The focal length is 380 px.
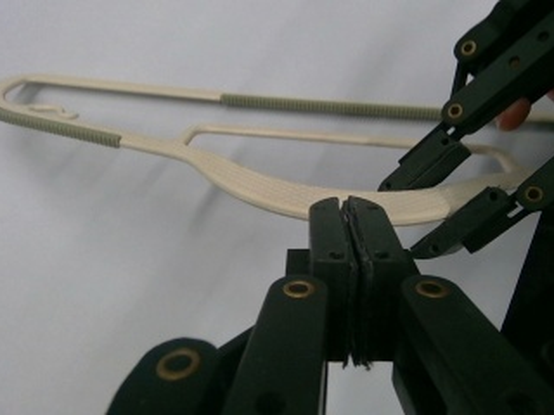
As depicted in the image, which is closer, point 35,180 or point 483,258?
point 483,258

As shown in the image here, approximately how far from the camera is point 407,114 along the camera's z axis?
8.64 inches

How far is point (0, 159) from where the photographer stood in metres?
0.236

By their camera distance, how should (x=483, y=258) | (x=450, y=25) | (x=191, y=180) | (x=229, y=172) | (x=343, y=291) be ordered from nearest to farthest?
(x=343, y=291)
(x=229, y=172)
(x=483, y=258)
(x=191, y=180)
(x=450, y=25)

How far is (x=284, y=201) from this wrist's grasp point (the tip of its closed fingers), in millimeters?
20

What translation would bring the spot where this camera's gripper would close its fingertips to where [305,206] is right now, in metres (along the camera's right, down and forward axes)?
(-0.009, -0.008, 0.006)

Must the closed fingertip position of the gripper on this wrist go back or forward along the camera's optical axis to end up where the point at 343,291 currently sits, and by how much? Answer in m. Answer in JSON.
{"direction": "back", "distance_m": 0.035}

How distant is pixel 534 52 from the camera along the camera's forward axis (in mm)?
122

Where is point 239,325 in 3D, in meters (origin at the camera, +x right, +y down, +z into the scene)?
(-0.018, 0.059, 0.190)

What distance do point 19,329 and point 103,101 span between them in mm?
138

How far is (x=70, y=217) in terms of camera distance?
0.219 metres

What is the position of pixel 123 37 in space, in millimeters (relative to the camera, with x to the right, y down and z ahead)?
(-103, -115, 260)

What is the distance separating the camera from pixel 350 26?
0.248m

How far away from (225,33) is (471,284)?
217 millimetres

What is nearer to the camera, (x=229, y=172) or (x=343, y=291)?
(x=343, y=291)

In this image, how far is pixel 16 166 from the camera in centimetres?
23.3

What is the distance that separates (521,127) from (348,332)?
0.652 ft

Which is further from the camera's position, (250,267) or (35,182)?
(35,182)

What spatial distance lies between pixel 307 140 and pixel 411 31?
0.349 ft

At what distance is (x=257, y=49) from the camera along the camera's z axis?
24.8cm

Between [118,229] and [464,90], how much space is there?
0.604ft

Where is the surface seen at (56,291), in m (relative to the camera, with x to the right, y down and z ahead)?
(-0.115, 0.044, 0.205)

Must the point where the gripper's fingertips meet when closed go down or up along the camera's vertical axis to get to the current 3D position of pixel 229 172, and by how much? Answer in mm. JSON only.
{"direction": "up", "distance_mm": 20}

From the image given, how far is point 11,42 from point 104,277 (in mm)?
184

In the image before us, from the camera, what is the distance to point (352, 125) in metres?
0.222

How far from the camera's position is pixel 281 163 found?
0.218 m

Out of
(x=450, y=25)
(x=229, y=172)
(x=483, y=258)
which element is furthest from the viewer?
(x=450, y=25)
